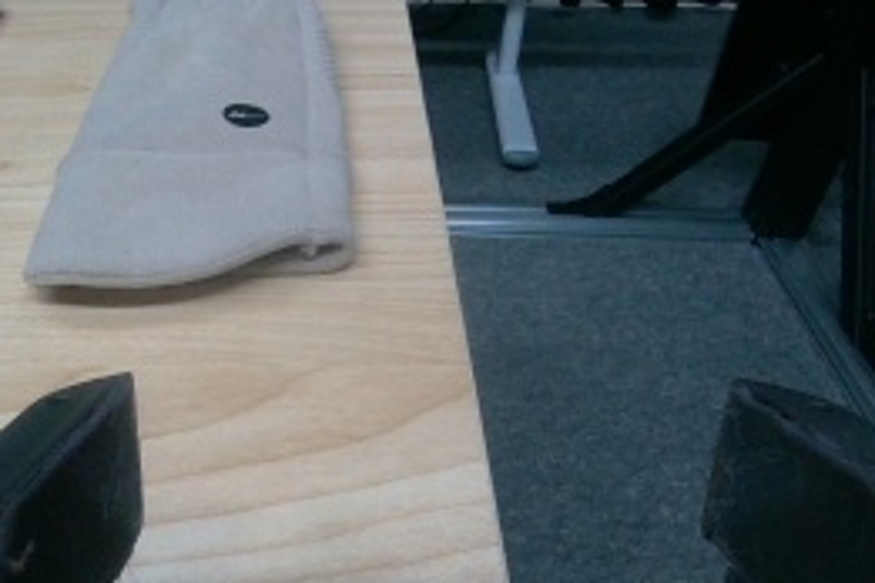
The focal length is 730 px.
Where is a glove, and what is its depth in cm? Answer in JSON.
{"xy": [202, 179], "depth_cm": 20.9}
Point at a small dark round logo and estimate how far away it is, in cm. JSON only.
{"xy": [246, 115], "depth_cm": 23.4}
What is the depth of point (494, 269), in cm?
119.8
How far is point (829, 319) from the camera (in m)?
1.117
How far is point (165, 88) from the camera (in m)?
0.249
